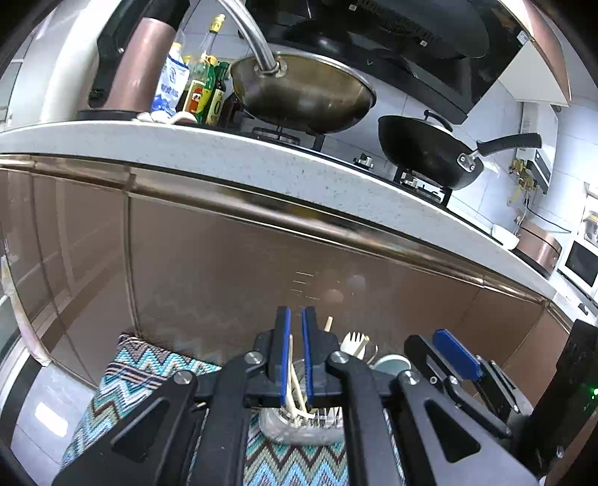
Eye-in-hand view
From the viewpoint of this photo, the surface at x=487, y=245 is 0.26 metres away.
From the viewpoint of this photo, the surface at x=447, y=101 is 0.58 metres away.
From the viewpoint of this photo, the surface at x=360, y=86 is 0.32 metres away.
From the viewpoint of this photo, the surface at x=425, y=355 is 0.13 metres away.
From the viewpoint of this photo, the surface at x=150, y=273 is 0.26 metres away.
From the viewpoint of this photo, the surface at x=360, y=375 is 0.07 metres away.
